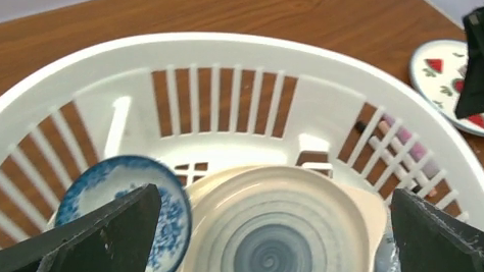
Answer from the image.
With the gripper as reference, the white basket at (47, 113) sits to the left.
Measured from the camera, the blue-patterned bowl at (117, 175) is 351 mm away.
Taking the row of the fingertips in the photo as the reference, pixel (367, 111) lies above it.
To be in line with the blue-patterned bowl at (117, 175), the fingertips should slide 148 mm to the left.
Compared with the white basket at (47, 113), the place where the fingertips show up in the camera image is lower.
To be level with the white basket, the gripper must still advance 150 mm.
